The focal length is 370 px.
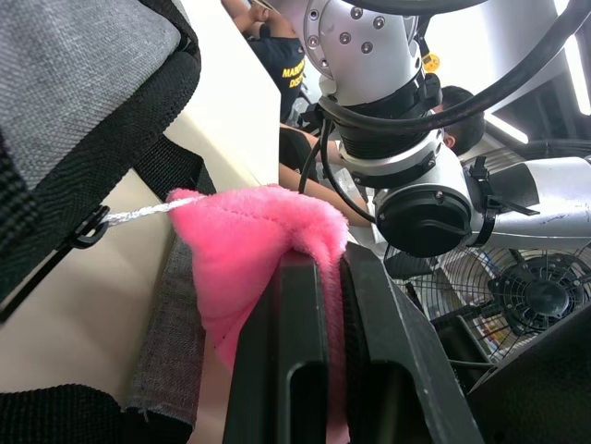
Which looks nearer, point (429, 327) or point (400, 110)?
point (429, 327)

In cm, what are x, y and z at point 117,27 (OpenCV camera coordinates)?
(-4.3, -4.8, 8.9)

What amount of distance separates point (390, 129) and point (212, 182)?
10.6 centimetres

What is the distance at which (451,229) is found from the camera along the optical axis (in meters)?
0.244

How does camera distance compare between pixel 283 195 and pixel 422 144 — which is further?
pixel 422 144

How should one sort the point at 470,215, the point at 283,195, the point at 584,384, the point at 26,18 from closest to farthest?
1. the point at 26,18
2. the point at 283,195
3. the point at 584,384
4. the point at 470,215

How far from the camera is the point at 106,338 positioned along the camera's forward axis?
110 mm

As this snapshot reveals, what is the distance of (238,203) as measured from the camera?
0.308ft

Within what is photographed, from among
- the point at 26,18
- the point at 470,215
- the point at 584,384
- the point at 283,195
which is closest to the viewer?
the point at 26,18

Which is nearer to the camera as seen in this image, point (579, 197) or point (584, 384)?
point (584, 384)

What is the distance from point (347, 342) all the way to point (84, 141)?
0.209 ft

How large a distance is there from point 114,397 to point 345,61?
0.578ft

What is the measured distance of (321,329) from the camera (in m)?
0.060

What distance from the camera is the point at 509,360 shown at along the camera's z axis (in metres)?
0.238

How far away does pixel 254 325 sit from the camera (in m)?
0.066

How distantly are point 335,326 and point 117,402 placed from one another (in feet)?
0.242

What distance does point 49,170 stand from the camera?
0.211ft

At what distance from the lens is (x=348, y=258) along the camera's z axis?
0.250ft

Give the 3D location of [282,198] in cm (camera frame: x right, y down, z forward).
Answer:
(-0.3, -0.6, 9.4)

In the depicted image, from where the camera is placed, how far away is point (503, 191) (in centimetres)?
25.7

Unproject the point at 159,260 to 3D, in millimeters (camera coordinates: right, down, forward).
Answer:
(-54, 16, 149)

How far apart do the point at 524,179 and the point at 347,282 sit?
245mm

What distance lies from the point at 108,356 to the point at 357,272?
0.083 metres
